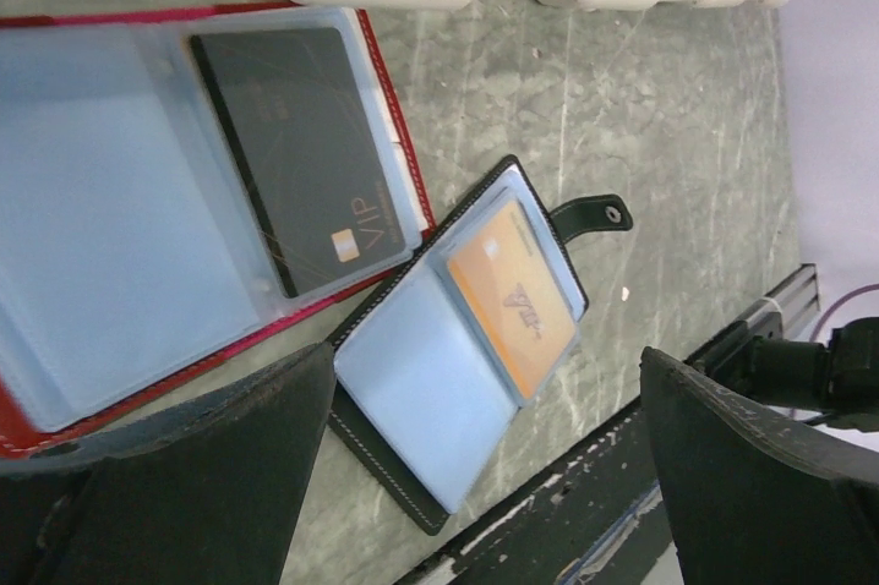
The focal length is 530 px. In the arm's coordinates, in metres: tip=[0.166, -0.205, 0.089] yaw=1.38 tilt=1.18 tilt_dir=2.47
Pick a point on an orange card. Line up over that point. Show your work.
Orange card: at (502, 275)
Where the gripper would land: (350, 349)
Gap right in the picture ≈ 0.076 m
Gap up in the picture ≈ 0.034 m
Picture right, in the arm's axes = (cos(yaw), sin(yaw)) = (cos(1.38), sin(1.38)) = (0.190, 0.982)
Picture up, in the arm's axes = (-sin(yaw), cos(yaw)) = (-0.982, 0.190)
Move = gap right · picture right + gap up · picture up = 0.076 · (0.190, 0.982) + 0.034 · (-0.982, 0.190) = (-0.019, 0.081) m
Target = tip + move = (0.166, -0.205) + (-0.019, 0.081) = (0.147, -0.124) m
Distance to move = √((-0.019)² + 0.081²) = 0.083 m
Lined up before the move (within 0.02 m)? 0.083 ≥ 0.02, so no
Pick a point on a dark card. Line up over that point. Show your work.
Dark card: at (279, 80)
Where the gripper would land: (350, 349)
Gap right in the picture ≈ -0.033 m
Gap up in the picture ≈ 0.090 m
Picture right, in the arm's axes = (cos(yaw), sin(yaw)) = (cos(1.38), sin(1.38)) = (0.190, 0.982)
Picture up, in the arm's axes = (-sin(yaw), cos(yaw)) = (-0.982, 0.190)
Move = gap right · picture right + gap up · picture up = -0.033 · (0.190, 0.982) + 0.090 · (-0.982, 0.190) = (-0.095, -0.015) m
Target = tip + move = (0.166, -0.205) + (-0.095, -0.015) = (0.071, -0.220) m
Distance to move = √((-0.095)² + (-0.015)²) = 0.096 m
Lined up before the move (within 0.02 m)? 0.096 ≥ 0.02, so no
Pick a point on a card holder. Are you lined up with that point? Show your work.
Card holder: at (430, 394)
Where the gripper would land: (350, 349)
Gap right in the picture ≈ 0.039 m
Gap up in the picture ≈ -0.019 m
Picture right, in the arm's axes = (cos(yaw), sin(yaw)) = (cos(1.38), sin(1.38)) = (0.190, 0.982)
Picture up, in the arm's axes = (-sin(yaw), cos(yaw)) = (-0.982, 0.190)
Move = gap right · picture right + gap up · picture up = 0.039 · (0.190, 0.982) + (-0.019) · (-0.982, 0.190) = (0.026, 0.035) m
Target = tip + move = (0.166, -0.205) + (0.026, 0.035) = (0.192, -0.170) m
Distance to move = √(0.026² + 0.035²) = 0.044 m
Lined up (within 0.02 m)? 0.044 ≥ 0.02, so no
